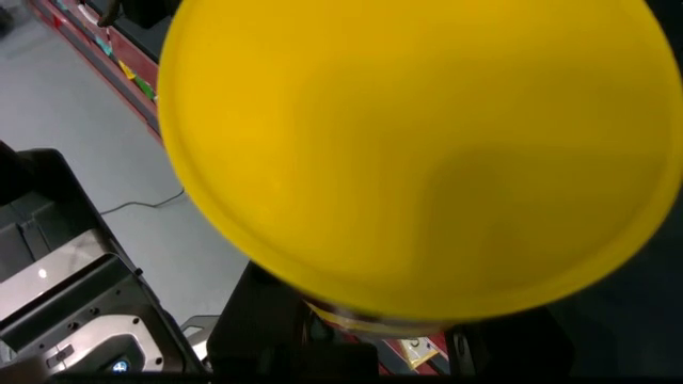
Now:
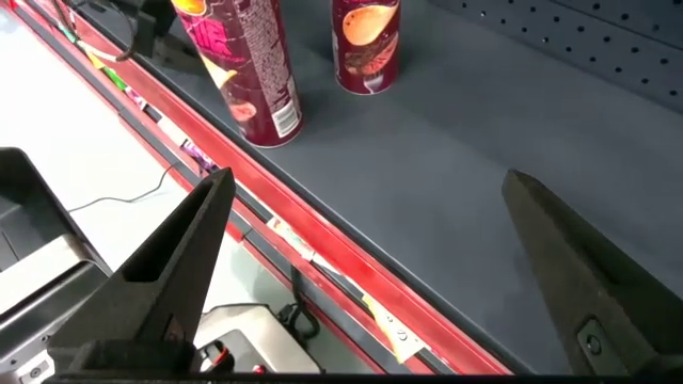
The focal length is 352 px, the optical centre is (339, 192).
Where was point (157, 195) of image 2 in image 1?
[179, 202]
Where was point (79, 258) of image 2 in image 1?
[104, 251]
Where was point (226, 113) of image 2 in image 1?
hidden
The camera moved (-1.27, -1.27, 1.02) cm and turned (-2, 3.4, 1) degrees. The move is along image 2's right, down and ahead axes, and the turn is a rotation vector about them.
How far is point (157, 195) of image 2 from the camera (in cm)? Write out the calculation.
Same point in image 1: (179, 202)
Lens distortion: small
Corrected for the turn = (179, 202) rotated by (2, -3.4, -1) degrees = (153, 193)
Shift in x = 153 - 157 = -4 px, too small to triangulate
Depth by eye: about 136.3 cm
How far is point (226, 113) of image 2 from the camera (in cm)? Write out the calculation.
Same point in image 1: hidden, so can't triangulate
Depth by eye: about 36.2 cm
